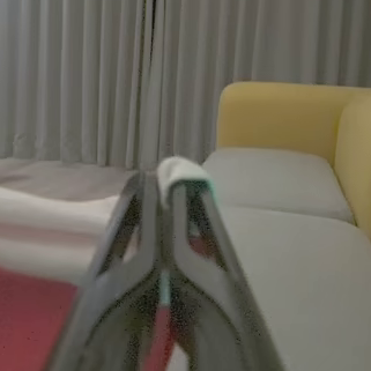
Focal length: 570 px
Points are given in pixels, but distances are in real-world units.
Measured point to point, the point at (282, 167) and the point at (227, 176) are 32 cm apart.
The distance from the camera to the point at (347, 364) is 80 cm.
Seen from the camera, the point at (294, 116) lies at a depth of 276 cm.
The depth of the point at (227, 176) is 203 cm.
